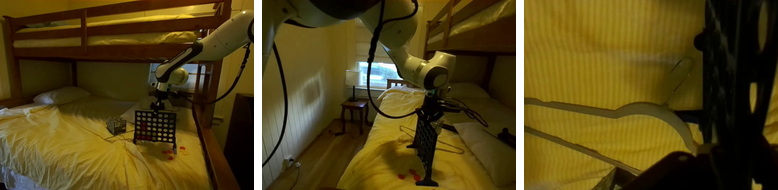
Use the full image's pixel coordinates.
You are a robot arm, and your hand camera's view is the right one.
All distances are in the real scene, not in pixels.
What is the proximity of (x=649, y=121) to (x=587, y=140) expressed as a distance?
0.108m

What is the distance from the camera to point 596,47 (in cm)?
36.6

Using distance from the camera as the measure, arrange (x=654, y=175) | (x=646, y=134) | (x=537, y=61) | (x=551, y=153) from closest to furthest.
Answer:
1. (x=654, y=175)
2. (x=537, y=61)
3. (x=646, y=134)
4. (x=551, y=153)

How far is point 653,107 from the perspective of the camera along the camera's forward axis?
398mm

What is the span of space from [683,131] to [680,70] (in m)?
0.098

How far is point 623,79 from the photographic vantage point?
1.265 feet

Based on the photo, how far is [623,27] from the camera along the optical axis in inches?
13.73

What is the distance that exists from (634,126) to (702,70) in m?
0.137

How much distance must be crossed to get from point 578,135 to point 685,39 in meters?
0.227

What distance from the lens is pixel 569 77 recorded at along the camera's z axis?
392 millimetres

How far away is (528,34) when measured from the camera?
368 millimetres

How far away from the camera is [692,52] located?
354 millimetres

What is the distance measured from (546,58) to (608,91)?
9.0cm

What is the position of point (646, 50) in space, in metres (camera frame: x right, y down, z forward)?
(-0.005, -0.058, 0.361)

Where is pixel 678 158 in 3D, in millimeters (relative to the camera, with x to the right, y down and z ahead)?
(12, 28, 117)

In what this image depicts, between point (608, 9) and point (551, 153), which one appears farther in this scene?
point (551, 153)

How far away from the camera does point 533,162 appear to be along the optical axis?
18.78 inches

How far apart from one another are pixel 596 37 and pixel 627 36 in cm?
4.0

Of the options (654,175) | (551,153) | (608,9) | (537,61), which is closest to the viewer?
(654,175)

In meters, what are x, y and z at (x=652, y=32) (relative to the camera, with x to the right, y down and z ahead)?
(0.003, -0.079, 0.348)

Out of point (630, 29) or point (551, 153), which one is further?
point (551, 153)

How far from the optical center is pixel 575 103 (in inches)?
16.24
